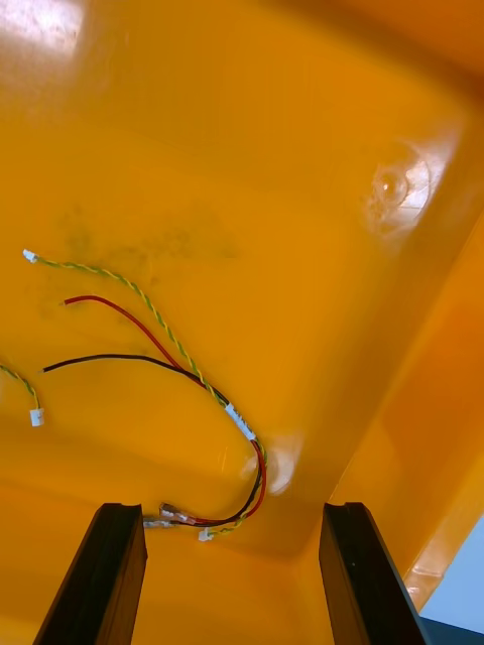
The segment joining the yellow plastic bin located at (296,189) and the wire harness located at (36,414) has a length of 16 cm.
